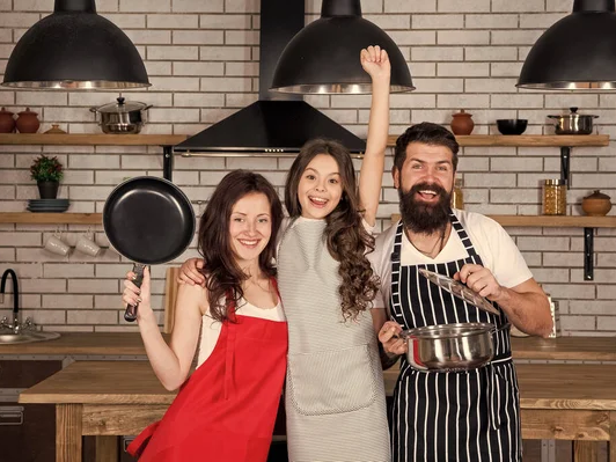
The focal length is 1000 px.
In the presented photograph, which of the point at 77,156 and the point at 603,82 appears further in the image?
the point at 77,156

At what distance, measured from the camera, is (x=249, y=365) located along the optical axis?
2898 mm

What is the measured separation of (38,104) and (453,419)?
13.3ft

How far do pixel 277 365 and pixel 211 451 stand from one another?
309mm

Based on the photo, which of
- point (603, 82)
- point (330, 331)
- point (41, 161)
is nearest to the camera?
point (330, 331)

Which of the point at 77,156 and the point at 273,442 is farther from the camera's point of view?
the point at 77,156

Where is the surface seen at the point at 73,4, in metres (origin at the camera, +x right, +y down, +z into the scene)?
(-0.83, -0.81, 3.55)

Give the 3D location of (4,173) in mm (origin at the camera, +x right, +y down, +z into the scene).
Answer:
(-1887, -359, 6200)

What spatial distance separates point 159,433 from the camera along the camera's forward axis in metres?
2.94

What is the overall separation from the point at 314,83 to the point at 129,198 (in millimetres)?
763

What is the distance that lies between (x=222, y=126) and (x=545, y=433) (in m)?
2.54

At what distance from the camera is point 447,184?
2.99m

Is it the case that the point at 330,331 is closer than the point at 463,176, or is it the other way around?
the point at 330,331

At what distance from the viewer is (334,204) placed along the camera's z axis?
2872 millimetres

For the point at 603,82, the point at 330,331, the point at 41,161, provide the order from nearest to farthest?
1. the point at 330,331
2. the point at 603,82
3. the point at 41,161

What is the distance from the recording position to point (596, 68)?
330 centimetres

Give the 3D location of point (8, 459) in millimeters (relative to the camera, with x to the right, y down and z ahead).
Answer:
(-1668, 1271, 5565)

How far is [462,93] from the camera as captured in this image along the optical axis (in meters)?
6.09

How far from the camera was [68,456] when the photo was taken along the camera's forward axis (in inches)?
152

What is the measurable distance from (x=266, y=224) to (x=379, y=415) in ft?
2.10

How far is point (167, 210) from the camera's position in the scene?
2948mm

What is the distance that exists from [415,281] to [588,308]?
3.36 meters

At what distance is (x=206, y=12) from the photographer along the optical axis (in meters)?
6.13
